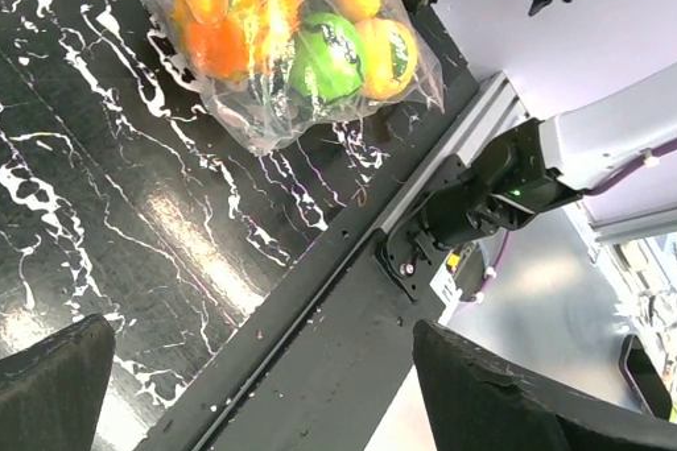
Moving right, would the green ball be retreating from the gripper? Answer yes or no.
yes
Looking at this photo, which direction (right or left) should the gripper shift to line up with the bag at 294,36?
right
fingertips past the green ball after moving the gripper 22 centimeters forward? Answer yes or no.
no
